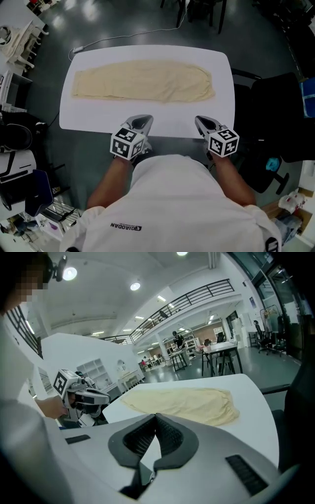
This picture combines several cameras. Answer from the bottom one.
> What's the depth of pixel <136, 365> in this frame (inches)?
Looks like 169.2 inches.
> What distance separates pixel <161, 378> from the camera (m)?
Depth: 3.338 meters.
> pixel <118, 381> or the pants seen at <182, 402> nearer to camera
The pants seen at <182, 402> is nearer.
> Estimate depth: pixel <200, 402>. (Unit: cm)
It's roughly 31.3 centimeters from the lens.
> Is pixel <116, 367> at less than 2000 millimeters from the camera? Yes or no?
No
